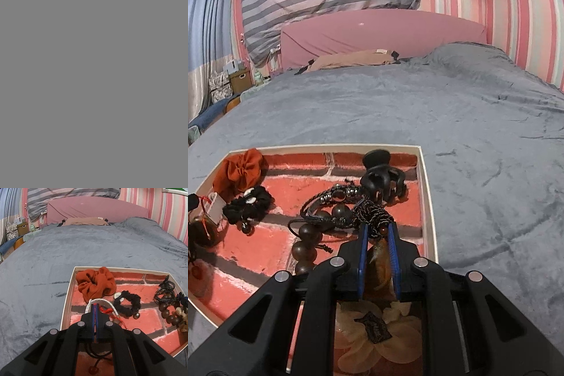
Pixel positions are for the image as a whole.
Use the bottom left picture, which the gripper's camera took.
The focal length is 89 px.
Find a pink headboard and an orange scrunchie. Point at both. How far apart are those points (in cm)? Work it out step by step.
Pink headboard: at (97, 208), depth ≈ 114.7 cm
Orange scrunchie: at (95, 283), depth ≈ 17.4 cm
Difference in the image plane ≈ 129.4 cm
Depth difference = 114.7 − 17.4 = 97.3 cm
Straight-line distance = √(difference in the image plane² + depth difference²) = √(129.4² + 97.3²) = 161.9 cm
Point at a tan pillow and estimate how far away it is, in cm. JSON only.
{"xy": [84, 220], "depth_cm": 113.1}
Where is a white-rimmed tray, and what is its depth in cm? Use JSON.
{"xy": [68, 295], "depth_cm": 16.1}
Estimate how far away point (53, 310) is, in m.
0.17
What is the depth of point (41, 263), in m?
0.29
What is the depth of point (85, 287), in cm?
18.2
